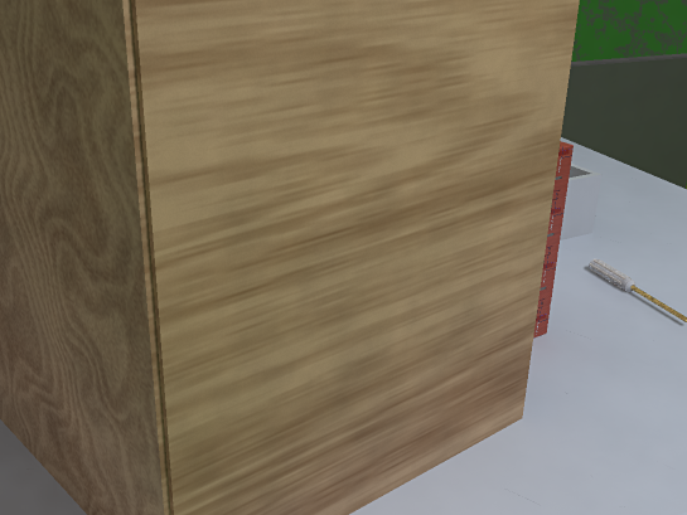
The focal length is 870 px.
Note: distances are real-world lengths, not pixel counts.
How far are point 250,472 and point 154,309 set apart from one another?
13.4 centimetres

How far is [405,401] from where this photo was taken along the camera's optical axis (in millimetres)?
590

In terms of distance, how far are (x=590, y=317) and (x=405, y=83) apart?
1.515 ft

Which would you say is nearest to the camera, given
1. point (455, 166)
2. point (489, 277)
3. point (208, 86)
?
point (208, 86)

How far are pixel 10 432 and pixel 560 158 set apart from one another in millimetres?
507

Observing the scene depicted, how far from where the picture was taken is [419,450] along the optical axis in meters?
0.62

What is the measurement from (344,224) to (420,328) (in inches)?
4.45

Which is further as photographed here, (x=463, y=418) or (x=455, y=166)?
(x=463, y=418)

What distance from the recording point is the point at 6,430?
668mm

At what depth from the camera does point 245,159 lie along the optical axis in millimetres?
436

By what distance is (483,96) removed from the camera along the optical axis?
545 millimetres

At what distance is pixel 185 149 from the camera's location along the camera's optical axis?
0.41m

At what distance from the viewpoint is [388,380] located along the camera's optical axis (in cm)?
57.1

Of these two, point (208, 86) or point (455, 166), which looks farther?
point (455, 166)

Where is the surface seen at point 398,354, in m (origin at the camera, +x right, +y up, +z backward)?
(0.036, -0.063, -0.569)

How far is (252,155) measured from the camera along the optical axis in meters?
0.44

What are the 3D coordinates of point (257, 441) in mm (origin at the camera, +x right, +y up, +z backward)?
(-50, -108, -505)
